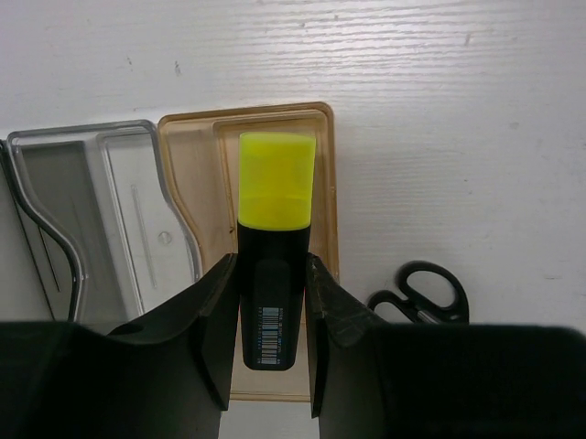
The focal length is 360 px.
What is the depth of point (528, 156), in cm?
20.8
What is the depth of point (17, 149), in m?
0.182
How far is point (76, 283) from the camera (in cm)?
22.3
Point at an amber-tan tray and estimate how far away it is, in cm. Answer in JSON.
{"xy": [192, 174], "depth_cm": 23.6}
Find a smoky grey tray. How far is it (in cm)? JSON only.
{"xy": [50, 192], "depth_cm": 25.6}
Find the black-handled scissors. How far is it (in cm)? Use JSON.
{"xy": [426, 291], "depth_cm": 24.0}
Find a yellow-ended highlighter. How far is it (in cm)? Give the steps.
Location: (275, 210)
Opposite edges: (238, 250), (307, 252)
Apparent span = sqrt((307 - 238)**2 + (252 - 250)**2) = 69 px
True span ~ 2.7 cm
Distance from the camera = focal length * true span / apparent span = 360 * 2.7 / 69 = 14.1 cm
